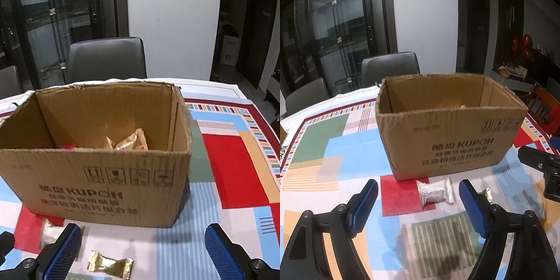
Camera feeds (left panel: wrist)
Which is closer to where the photo was taken from, the box at (x=92, y=177) or point (x=195, y=151)?
[A] the box at (x=92, y=177)
[B] point (x=195, y=151)
A
What's the distance from my viewpoint to point (x=145, y=232)?
[A] 2.4 inches
[B] 9.5 inches
[C] 4.8 inches
B
How much farther into the scene does point (x=211, y=35) lie than point (x=132, y=228)?
[A] 33.1 inches
[B] 7.0 inches
[C] 15.2 inches
[D] 71.9 inches
A
